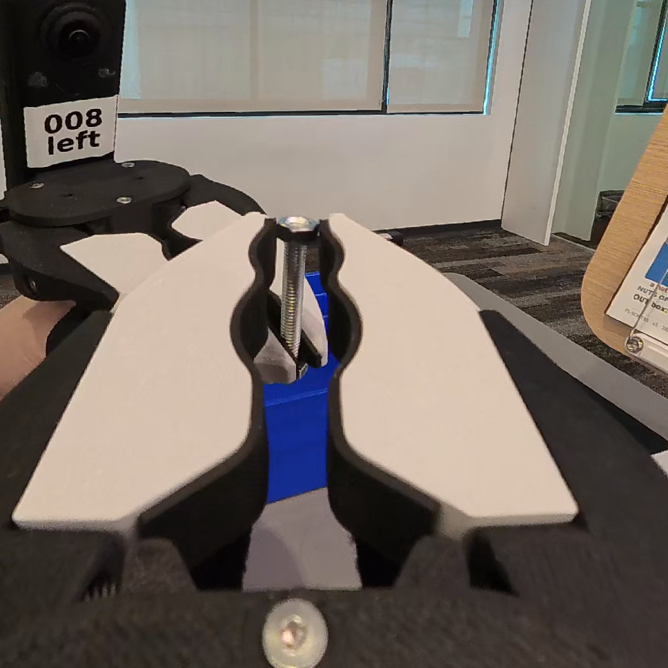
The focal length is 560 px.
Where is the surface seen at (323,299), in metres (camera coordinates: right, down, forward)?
(-0.012, -0.037, 0.507)

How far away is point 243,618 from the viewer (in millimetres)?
56

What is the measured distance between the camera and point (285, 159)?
9.762 ft

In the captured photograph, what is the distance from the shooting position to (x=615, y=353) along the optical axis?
224.9 centimetres

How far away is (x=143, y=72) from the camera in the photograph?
255.3 cm

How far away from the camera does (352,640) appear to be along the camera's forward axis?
0.055 meters

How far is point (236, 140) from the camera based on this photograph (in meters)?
2.817

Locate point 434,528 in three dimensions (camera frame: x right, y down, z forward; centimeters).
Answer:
(1.1, 2.2, 7.0)

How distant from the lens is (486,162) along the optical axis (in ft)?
11.530

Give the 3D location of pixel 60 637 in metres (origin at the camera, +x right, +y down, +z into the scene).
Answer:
(-0.025, 0.026, 0.054)

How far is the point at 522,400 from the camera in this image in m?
0.083

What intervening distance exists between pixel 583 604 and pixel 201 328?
6.2 cm

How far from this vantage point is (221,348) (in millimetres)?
88
